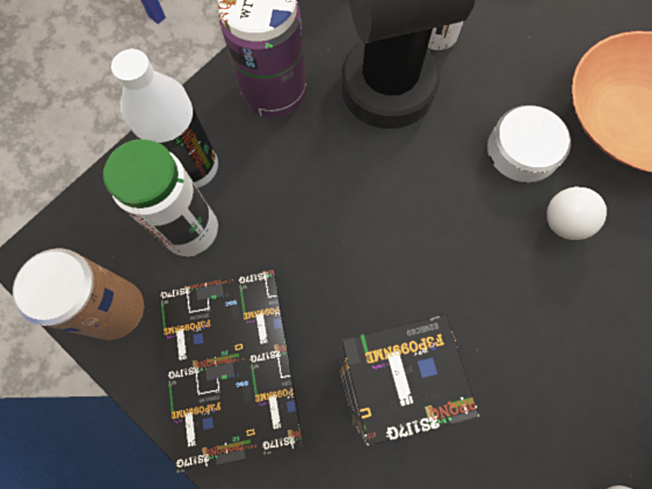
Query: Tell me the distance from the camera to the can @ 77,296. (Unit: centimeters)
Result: 38.3 centimeters
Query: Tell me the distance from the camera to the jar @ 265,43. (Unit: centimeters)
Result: 45.3 centimeters
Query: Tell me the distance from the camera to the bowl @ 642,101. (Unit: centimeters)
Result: 57.0 centimeters
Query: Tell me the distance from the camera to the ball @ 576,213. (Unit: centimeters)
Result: 47.5 centimeters
